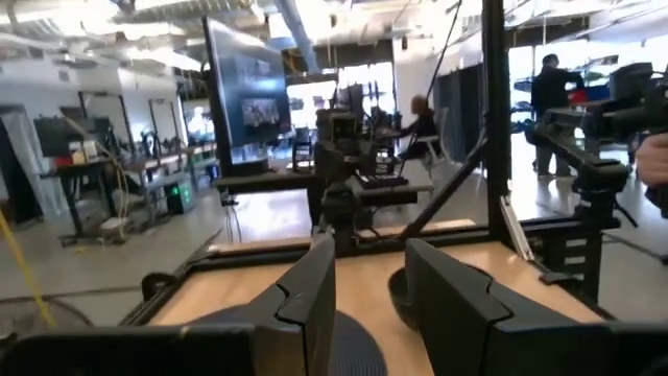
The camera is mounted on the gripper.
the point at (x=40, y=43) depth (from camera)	4.32 metres
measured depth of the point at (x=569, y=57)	4.41 metres
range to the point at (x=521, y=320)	0.06 metres
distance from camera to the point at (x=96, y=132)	4.07 metres
